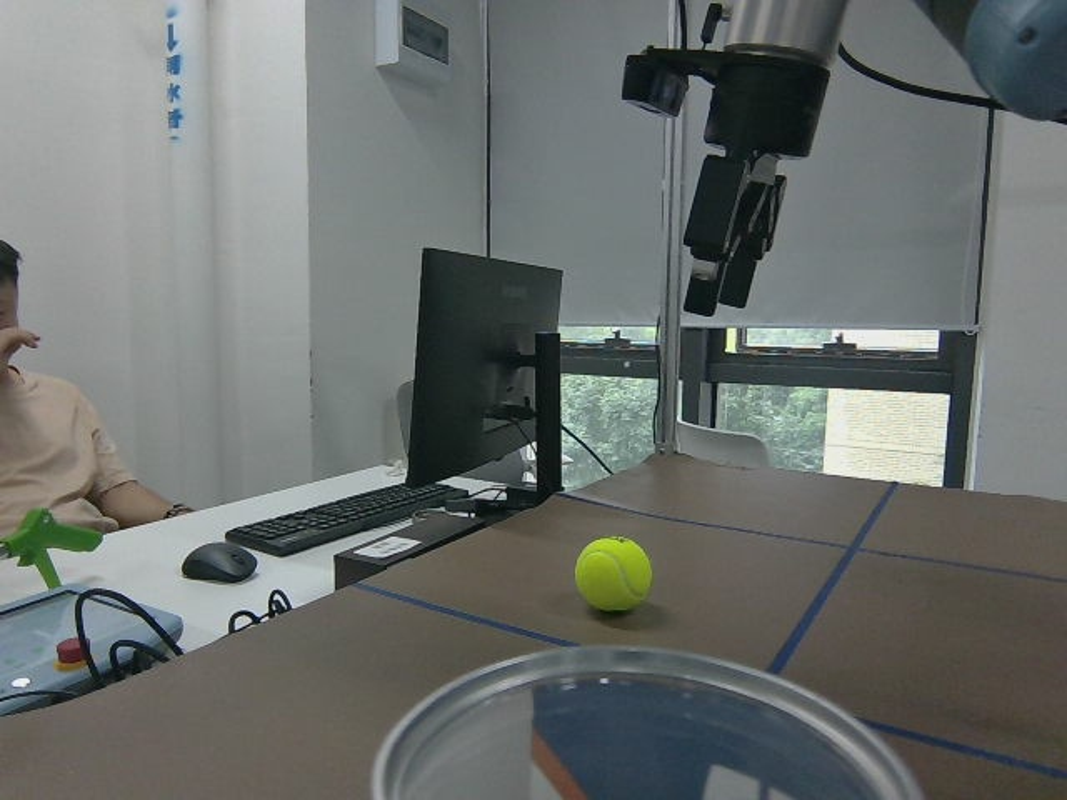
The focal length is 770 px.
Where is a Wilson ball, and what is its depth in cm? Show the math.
Location: (612, 567)
Endpoints: (576, 574), (651, 574)
Size in pixels = 651 - 576 = 75 px
True size ~ 6.7 cm
Depth = focal length * true size / size in pixels = 770 * 6.7 / 75 = 68.8 cm
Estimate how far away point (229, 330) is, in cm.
248.5
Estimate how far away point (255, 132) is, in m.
2.369
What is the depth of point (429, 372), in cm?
101.0
